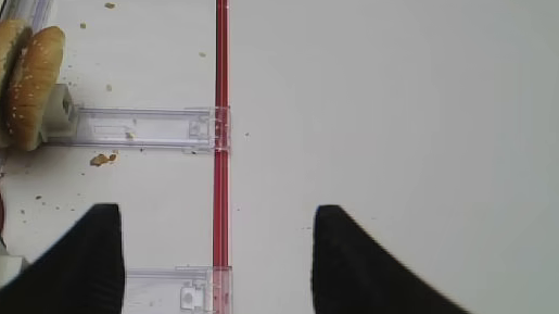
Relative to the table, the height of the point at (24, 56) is 7.9 centimetres.
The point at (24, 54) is 7.9 centimetres above the table.
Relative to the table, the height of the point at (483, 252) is 0.0 centimetres.
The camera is 34.3 centimetres above the table.
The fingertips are 22.8 centimetres off the table.
